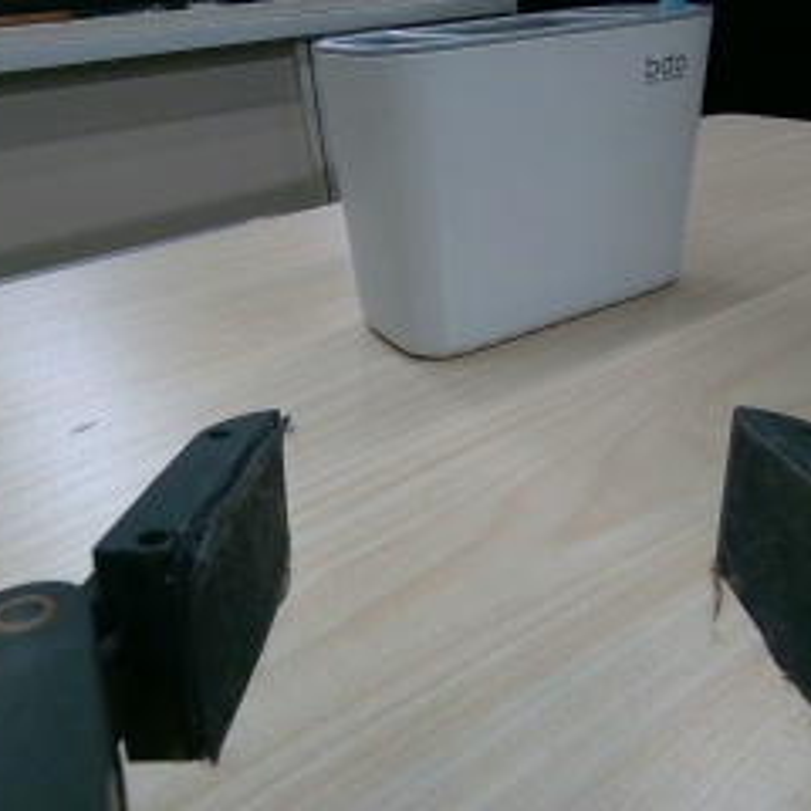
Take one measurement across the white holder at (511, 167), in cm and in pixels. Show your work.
Real size: about 14.1 cm
Edge pixels: (341, 200), (691, 163)
Apparent size = sqrt((691 - 341)^2 + (200 - 163)^2) = 352 px
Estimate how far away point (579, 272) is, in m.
0.293
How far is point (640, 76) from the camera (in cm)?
26.5
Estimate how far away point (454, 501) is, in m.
0.211
